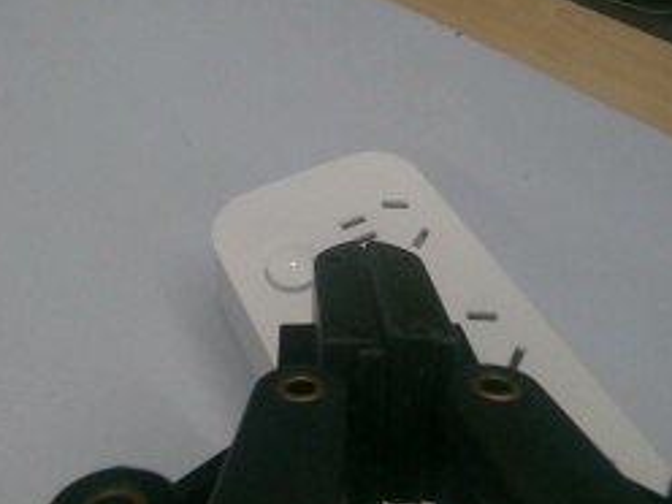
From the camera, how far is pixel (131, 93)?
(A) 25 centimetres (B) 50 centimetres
(A) 25 centimetres
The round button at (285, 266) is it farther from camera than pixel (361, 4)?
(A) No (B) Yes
(A) No
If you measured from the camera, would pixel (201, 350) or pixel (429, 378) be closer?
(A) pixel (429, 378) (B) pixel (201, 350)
(A) pixel (429, 378)
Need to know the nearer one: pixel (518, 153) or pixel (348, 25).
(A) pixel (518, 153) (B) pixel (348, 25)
(A) pixel (518, 153)
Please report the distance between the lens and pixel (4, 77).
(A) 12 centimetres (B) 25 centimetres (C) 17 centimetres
(B) 25 centimetres
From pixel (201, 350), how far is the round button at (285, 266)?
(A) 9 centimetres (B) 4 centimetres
(B) 4 centimetres
